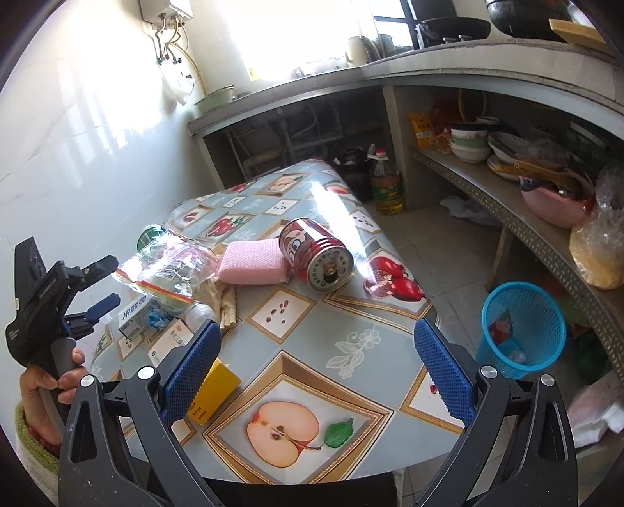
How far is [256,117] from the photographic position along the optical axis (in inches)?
44.68

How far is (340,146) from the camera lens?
1.45m

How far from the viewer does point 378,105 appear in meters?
1.30

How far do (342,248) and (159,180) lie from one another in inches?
32.67

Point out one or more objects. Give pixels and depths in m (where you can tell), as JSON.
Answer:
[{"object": "red can", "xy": [316, 254], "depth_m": 0.249}, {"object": "table", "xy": [351, 335], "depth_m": 0.231}, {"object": "soft pink sponge", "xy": [254, 261], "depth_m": 0.321}, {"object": "blue mesh basket", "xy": [523, 324]}]

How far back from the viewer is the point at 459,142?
689 mm

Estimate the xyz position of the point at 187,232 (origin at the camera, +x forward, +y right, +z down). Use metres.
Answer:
(0.572, -0.349, -0.062)

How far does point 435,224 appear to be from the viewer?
1071 millimetres

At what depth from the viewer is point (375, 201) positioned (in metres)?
1.22

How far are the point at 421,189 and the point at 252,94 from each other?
0.99 metres

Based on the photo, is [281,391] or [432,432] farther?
[281,391]

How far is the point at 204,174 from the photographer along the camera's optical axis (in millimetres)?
1132

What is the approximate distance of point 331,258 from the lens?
258 millimetres

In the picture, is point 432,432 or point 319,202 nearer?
point 432,432

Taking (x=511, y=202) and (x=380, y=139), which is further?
(x=380, y=139)

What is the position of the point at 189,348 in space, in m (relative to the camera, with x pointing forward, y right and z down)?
(0.081, -0.052, 0.037)

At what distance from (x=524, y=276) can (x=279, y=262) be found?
91.9 cm

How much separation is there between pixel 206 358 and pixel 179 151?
44.47 inches
